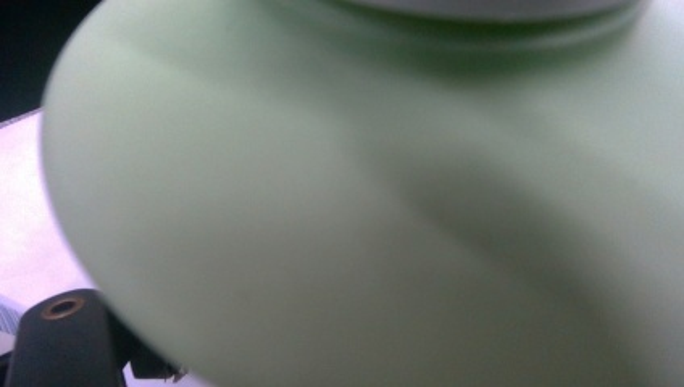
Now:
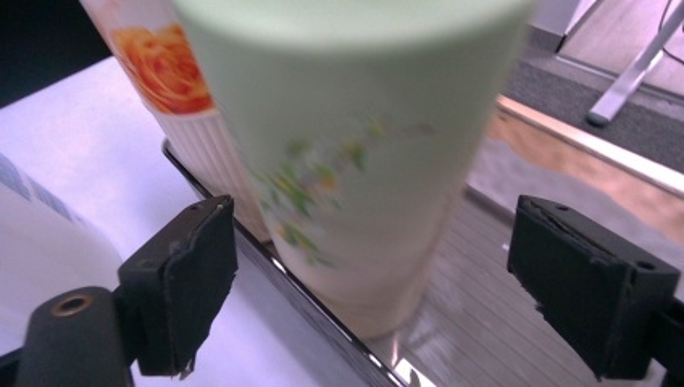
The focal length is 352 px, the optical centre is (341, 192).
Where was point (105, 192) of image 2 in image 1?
[63, 274]
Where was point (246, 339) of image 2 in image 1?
out of view
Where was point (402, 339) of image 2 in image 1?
out of view
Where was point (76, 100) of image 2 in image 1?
[23, 154]
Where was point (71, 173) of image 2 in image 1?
[19, 248]
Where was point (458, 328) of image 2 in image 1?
out of view
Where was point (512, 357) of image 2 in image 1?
out of view
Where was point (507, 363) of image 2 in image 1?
out of view
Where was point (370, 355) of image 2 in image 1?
out of view
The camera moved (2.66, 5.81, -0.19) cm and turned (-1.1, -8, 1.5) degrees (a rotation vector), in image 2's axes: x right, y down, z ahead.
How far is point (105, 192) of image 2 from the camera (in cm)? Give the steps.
Match in image 1: (63, 274)
Lens distortion: small
Without the rotation = (63, 274) rotated by (1.1, 8, -1.5) degrees = (138, 266)
Shift in y = 266 - 192 = 74 px
Pixels from centre = 266 - 192 = 74 px
Depth = (focal length * move down - pixels from centre * move ahead) / shift = (352 * 5.81 - 74 * (-0.19)) / 74 = (2045.12 - (-14.06)) / 74 = 2059.18 / 74 = 27.8 cm
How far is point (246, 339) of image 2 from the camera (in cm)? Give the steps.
Match in image 1: out of view, so can't triangulate
Depth by eye ~ 20.5 cm
